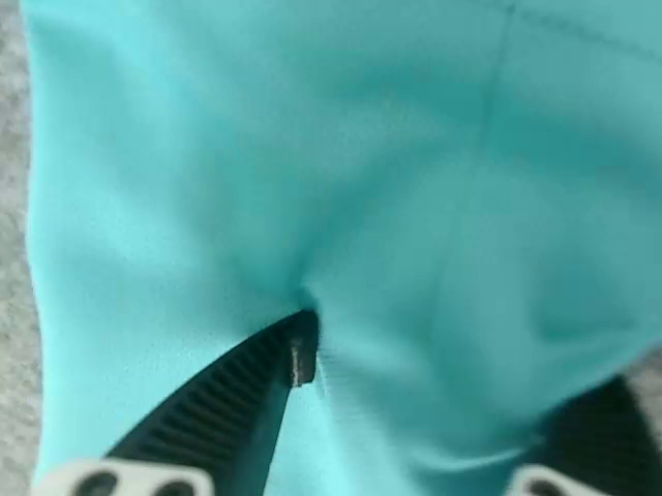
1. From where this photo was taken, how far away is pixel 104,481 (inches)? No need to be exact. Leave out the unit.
3
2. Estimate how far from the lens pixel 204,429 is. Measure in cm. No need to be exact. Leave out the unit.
9
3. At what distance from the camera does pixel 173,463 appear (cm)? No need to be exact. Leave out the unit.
8
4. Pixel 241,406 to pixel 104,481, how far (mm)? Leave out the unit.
28
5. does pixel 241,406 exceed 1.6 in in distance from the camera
yes
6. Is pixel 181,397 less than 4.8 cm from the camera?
no
